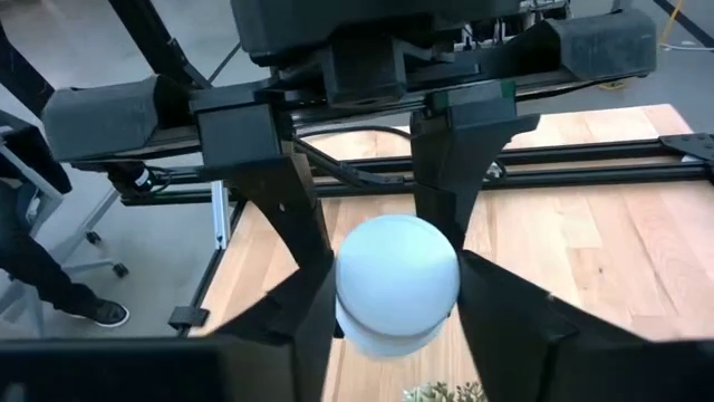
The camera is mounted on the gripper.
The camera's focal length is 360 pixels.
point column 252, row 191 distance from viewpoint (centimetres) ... 11
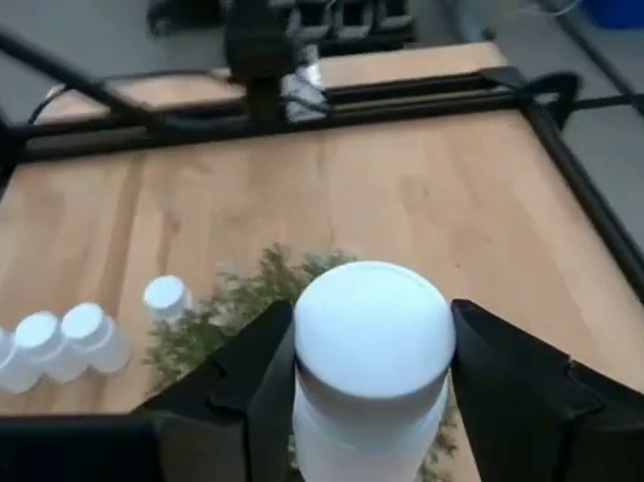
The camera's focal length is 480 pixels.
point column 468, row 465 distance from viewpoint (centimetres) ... 39
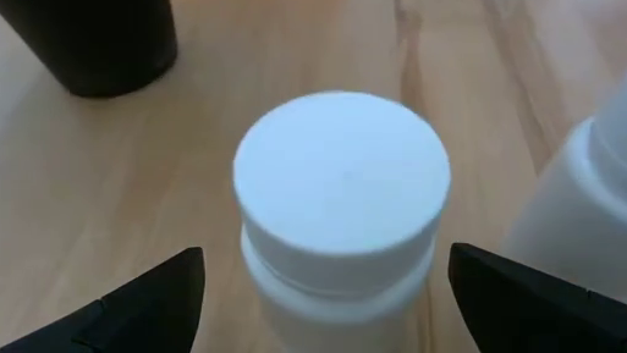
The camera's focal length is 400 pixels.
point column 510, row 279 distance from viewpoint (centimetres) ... 8
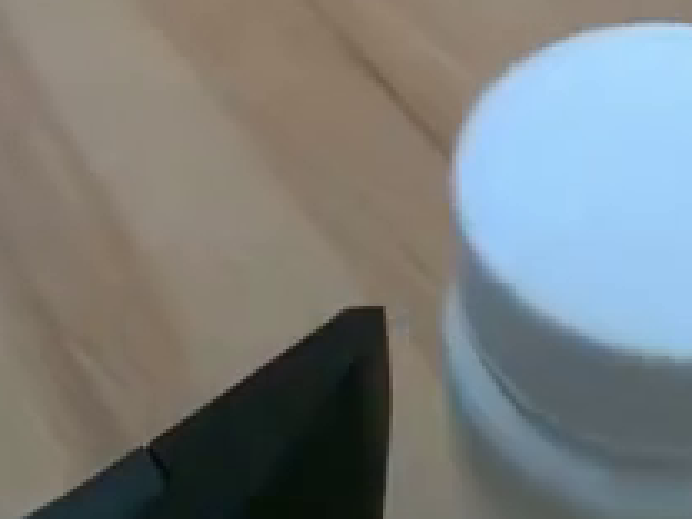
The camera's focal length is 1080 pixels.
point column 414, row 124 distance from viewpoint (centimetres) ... 19
